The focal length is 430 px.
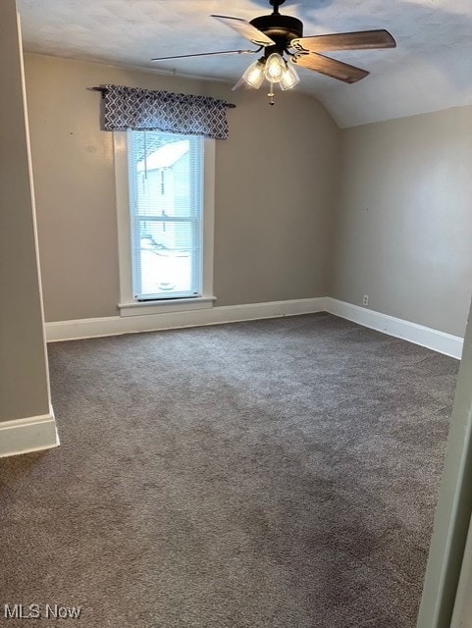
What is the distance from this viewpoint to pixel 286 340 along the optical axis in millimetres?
4191

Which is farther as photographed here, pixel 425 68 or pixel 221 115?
pixel 221 115

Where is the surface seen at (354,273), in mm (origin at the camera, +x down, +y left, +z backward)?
(-465, -1355, -4953)

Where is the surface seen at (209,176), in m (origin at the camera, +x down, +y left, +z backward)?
(-1.38, 0.26, -4.34)

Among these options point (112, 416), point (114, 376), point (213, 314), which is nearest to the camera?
point (112, 416)

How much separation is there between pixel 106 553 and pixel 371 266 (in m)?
3.93

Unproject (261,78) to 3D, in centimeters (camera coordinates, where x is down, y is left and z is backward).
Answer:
(-142, -15, -261)

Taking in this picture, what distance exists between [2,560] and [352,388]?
236 cm

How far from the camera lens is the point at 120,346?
390 cm

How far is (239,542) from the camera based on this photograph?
1.70 meters

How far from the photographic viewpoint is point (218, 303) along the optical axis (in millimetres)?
4711

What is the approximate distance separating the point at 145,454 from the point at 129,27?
2.78 meters

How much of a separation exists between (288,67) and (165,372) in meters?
2.22

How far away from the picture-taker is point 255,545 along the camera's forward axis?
169 centimetres

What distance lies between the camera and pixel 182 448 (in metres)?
2.32

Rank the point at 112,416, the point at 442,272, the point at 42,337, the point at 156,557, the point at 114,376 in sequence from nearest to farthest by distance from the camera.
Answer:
1. the point at 156,557
2. the point at 42,337
3. the point at 112,416
4. the point at 114,376
5. the point at 442,272

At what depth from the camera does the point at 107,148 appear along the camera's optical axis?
3.88 meters

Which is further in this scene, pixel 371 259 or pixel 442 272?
pixel 371 259

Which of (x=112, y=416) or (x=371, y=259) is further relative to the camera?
(x=371, y=259)

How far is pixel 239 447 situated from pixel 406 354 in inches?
87.1

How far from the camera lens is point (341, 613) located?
1413mm

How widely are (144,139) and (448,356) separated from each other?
11.1 feet

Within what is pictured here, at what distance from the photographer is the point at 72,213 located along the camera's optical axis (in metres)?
3.89
